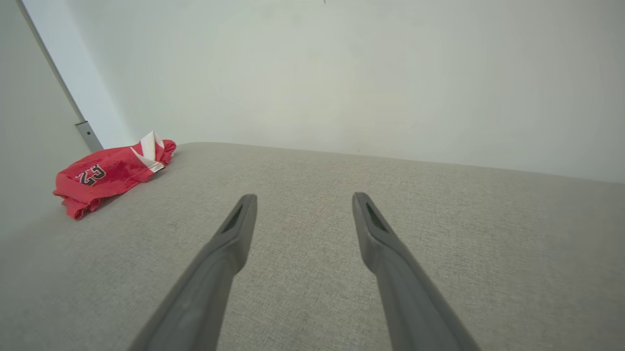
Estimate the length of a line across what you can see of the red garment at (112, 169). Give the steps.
Real size ≈ 18.4 cm
Opposite edges: (63, 198), (165, 139)
Apparent size = √((165 - 63)² + (198 - 139)²) = 118 px
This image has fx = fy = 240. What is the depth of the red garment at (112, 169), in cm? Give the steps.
Depth = focal length × real size / apparent size = 240 × 18.4 / 118 = 37.4 cm
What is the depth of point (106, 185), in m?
0.358
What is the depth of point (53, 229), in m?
0.320
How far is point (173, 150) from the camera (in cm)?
48.7
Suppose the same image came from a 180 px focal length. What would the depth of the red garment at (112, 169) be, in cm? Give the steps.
Depth = focal length × real size / apparent size = 180 × 18.4 / 118 = 28.1 cm
